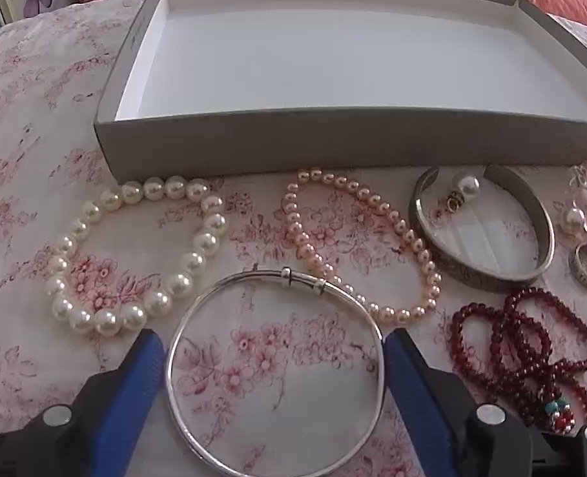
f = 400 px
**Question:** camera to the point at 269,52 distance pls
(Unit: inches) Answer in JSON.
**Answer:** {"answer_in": 9}

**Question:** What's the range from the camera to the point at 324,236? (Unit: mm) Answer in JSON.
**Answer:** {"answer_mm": 149}

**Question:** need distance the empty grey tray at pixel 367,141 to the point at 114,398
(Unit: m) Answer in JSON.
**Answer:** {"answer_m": 0.13}

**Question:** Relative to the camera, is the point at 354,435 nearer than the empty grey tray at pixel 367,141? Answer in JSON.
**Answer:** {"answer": true}

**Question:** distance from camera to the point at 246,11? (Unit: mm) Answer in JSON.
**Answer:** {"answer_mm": 262}

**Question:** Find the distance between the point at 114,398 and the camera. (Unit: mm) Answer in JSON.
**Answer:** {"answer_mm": 77}

